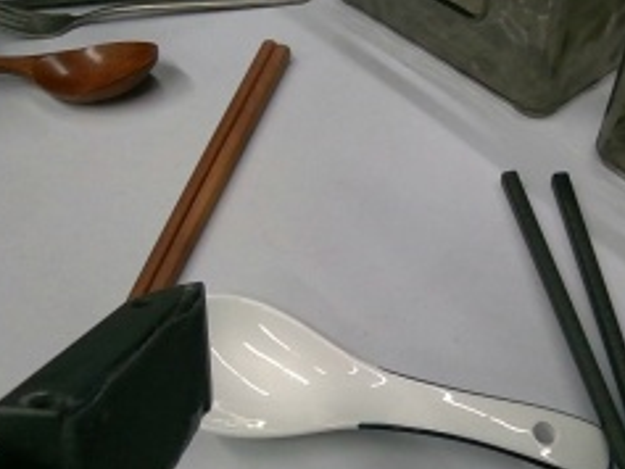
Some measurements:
From the white spoon seen at (x=365, y=391) to the spot at pixel (x=98, y=193) it is 15.0cm.
The vector from the spot at pixel (x=615, y=275) to the spot at pixel (x=357, y=288) has a length of 8.8cm.
The segment joining the spot at pixel (x=528, y=262) and the spot at pixel (x=476, y=114) has a length of 8.0cm.
Between the white spoon seen at (x=365, y=391) and the spot at pixel (x=357, y=288), the one that lies farther from the camera is the spot at pixel (x=357, y=288).
The spot at pixel (x=528, y=262) lies at roughly 19.0cm from the camera.
Depth comparison of the spot at pixel (x=375, y=285) and the spot at pixel (x=98, y=193): the farther is the spot at pixel (x=98, y=193).
The picture puts the spot at pixel (x=476, y=114) at a depth of 24.2cm.
The spot at pixel (x=615, y=275) and the spot at pixel (x=238, y=40) differ in depth, and the closer of them is the spot at pixel (x=615, y=275).
